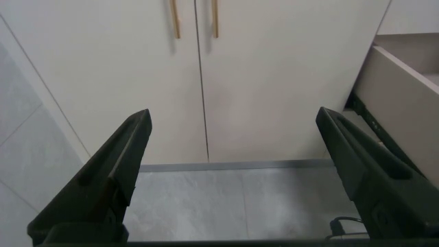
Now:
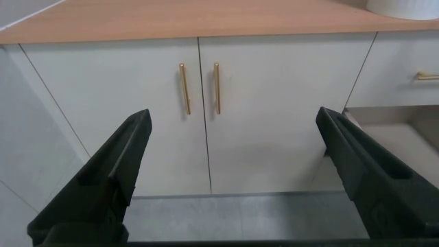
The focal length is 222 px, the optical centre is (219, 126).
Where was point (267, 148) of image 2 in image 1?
[275, 97]
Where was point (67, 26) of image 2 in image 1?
out of view
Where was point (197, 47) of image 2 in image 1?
out of view
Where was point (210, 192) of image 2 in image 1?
[208, 160]
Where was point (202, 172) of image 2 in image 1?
[198, 132]
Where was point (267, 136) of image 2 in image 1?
[275, 78]
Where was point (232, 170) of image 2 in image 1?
[234, 129]
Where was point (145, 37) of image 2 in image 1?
out of view
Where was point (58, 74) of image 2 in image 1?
out of view
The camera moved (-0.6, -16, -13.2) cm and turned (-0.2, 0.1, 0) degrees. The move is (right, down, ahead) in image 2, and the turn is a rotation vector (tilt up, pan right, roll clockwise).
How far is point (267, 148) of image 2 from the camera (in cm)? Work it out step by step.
Match in image 1: (275, 97)
Lens distortion: small
Corrected for the turn = (275, 97) rotated by (0.2, -0.1, 0) degrees = (275, 96)
Parallax in y = 96 - 148 = -52 px
Pixels from centre = 96 - 126 = -30 px
Depth = (focal length · move down - pixels from centre · move ahead) / parallax = (222 · (-16) - (-30) · (-13.2)) / (-52) = (-3552 - 396) / (-52) = -3948 / (-52) = 75.9 cm
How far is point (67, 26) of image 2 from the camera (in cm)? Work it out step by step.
Match in image 1: out of view, so can't triangulate
Depth by eye ≈ 51.4 cm
